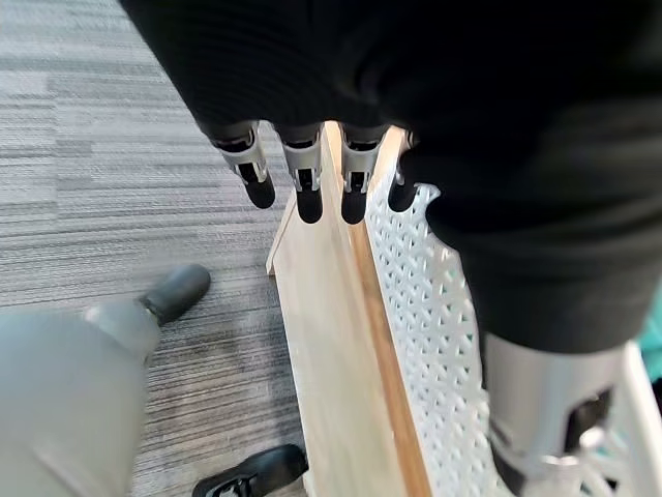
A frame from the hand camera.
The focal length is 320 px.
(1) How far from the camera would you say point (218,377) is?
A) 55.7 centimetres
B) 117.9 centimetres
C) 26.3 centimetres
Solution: A)
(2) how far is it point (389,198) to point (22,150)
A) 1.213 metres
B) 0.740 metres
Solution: B)
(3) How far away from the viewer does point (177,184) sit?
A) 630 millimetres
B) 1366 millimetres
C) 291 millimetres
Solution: A)
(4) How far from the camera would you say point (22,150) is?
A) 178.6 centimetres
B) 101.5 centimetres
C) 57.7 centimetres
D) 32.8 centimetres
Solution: C)
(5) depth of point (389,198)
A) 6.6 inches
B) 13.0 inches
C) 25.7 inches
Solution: A)
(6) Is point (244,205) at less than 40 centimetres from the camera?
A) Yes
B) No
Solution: B)
